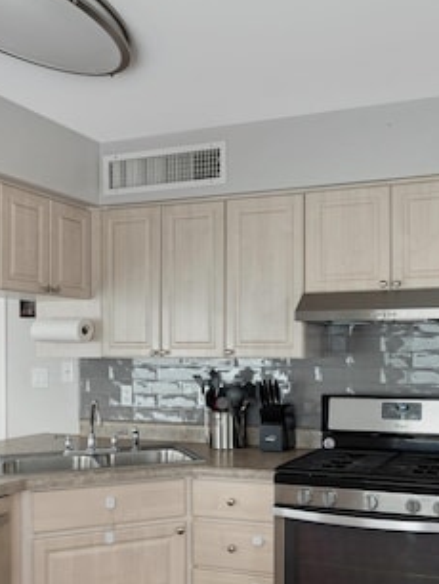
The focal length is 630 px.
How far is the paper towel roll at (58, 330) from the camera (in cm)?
330.9
